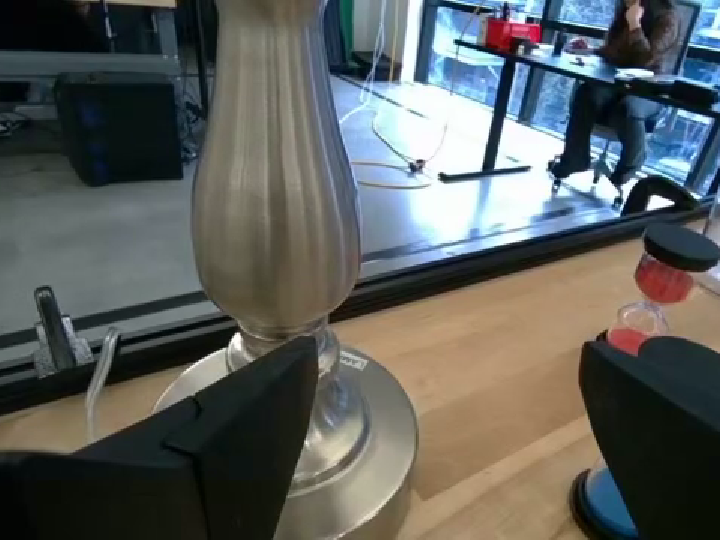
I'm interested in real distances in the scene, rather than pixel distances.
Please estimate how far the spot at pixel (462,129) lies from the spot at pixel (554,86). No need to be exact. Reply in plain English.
roughly 0.8m
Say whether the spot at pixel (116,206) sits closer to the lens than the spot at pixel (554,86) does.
yes
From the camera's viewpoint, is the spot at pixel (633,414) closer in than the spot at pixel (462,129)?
yes
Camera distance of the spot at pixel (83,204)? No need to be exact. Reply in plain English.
That's 2.3m.
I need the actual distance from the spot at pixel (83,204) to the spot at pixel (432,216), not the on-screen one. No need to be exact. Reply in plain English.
Looks like 1.6m.
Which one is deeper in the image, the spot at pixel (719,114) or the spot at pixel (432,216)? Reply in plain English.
The spot at pixel (432,216) is further away.
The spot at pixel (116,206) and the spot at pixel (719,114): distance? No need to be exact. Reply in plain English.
That's roughly 2.5m.
